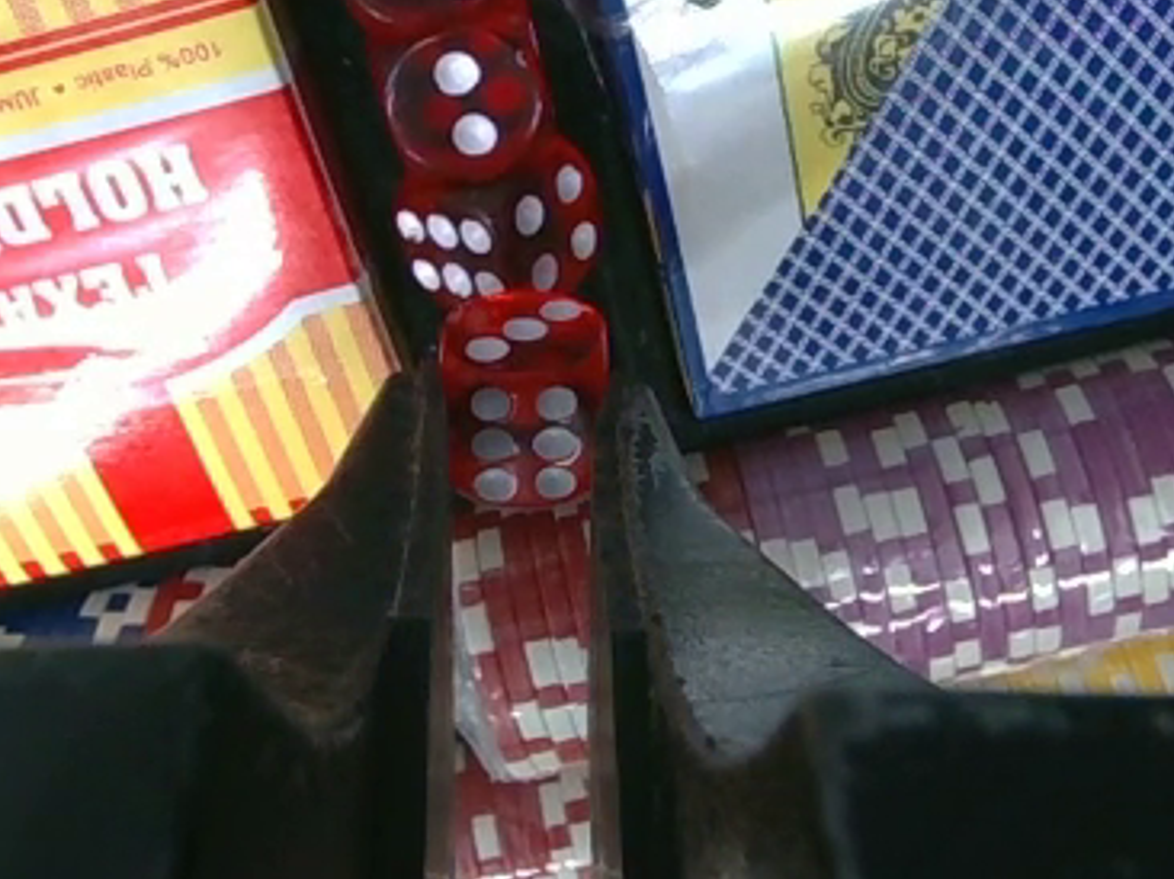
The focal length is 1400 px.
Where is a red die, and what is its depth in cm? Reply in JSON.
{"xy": [527, 338], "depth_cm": 14.2}
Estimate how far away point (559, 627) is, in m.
0.169
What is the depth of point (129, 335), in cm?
15.9
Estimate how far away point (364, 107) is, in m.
0.156
